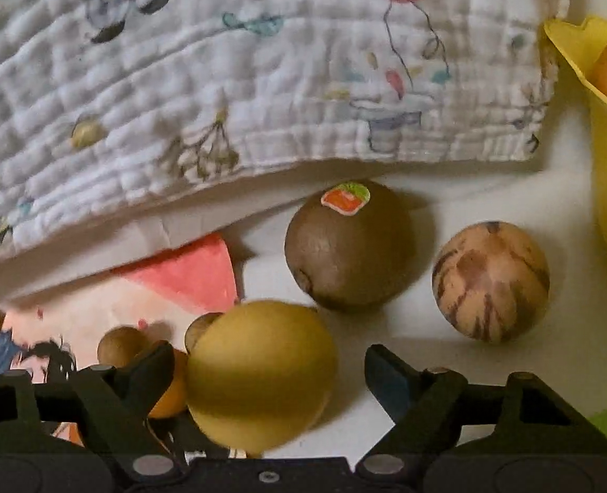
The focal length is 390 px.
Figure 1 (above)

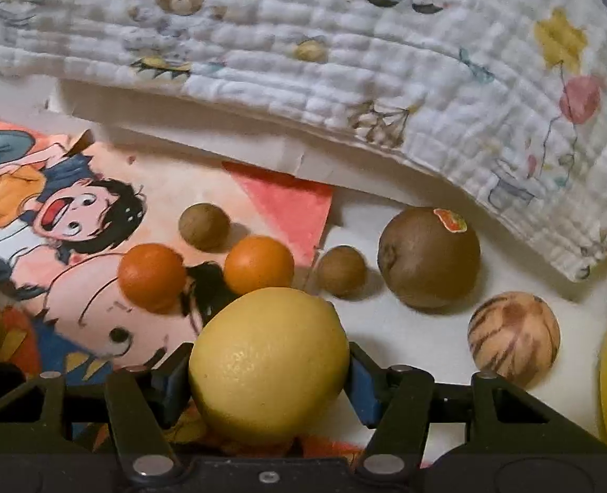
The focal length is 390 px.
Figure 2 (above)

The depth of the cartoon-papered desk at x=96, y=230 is 22.3 cm.
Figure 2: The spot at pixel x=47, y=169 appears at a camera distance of 25.9 cm.
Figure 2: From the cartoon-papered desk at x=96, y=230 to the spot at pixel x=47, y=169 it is 9.6 cm.
